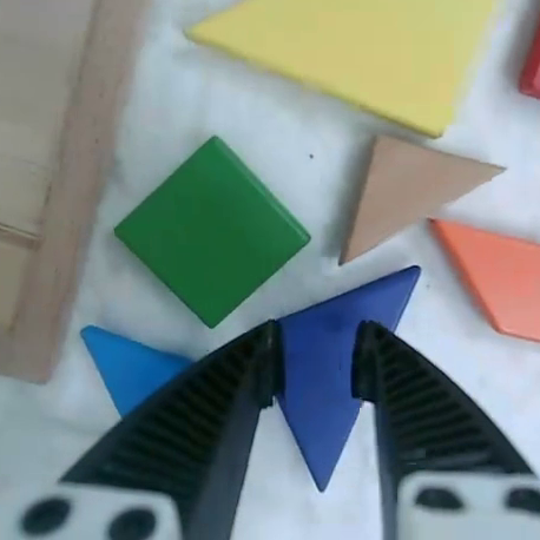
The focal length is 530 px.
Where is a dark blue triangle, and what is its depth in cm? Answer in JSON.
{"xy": [320, 407], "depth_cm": 14.5}
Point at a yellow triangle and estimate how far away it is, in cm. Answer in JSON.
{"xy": [386, 41], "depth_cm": 12.9}
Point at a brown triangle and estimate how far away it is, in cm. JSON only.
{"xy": [412, 180], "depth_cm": 13.5}
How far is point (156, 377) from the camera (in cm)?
13.9
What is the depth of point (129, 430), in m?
0.09
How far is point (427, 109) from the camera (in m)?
0.13
